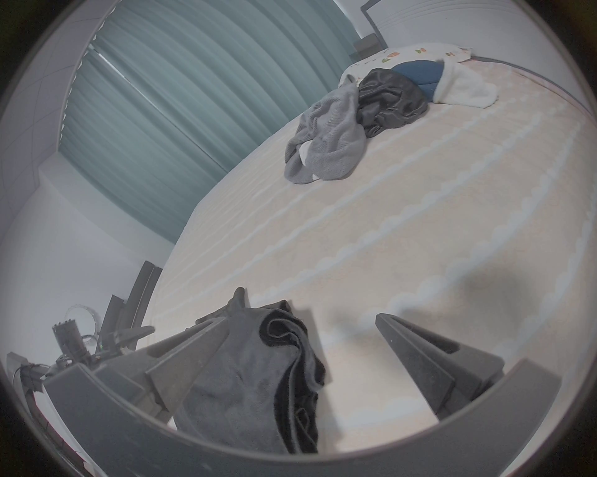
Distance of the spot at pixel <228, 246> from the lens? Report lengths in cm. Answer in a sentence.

The estimated depth of the spot at pixel <228, 246> from the camera is 37.3 cm.

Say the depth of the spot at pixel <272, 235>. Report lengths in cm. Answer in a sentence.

From where the picture was taken, the spot at pixel <272, 235> is about 28.3 cm away.

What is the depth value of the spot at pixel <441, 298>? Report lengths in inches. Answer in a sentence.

Measured from the camera, the spot at pixel <441, 298> is 3.8 in away.

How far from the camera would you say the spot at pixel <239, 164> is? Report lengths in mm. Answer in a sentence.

The range from the camera to the spot at pixel <239, 164> is 1098 mm.

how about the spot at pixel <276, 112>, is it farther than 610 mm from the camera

Yes

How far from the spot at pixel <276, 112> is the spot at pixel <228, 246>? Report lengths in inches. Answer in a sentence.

The distance separating the spot at pixel <228, 246> and the spot at pixel <276, 112> is roughly 52.5 in.

